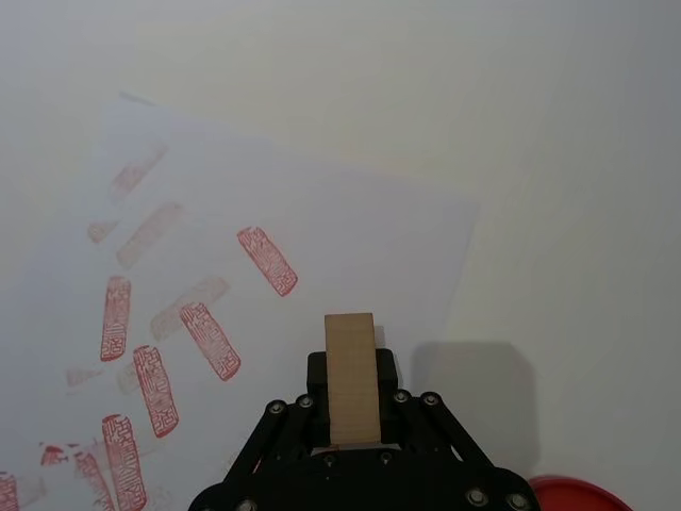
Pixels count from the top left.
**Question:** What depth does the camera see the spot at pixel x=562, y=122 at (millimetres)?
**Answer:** approximately 217 millimetres

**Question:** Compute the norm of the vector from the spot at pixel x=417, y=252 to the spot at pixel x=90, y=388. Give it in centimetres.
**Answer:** approximately 16.5 centimetres

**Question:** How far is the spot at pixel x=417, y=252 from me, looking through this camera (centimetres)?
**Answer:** approximately 20.2 centimetres

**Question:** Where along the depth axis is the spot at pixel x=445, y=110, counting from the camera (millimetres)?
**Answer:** approximately 226 millimetres

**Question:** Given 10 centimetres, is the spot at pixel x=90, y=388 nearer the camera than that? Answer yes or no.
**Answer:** no

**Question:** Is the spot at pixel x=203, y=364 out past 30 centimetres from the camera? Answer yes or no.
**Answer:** no

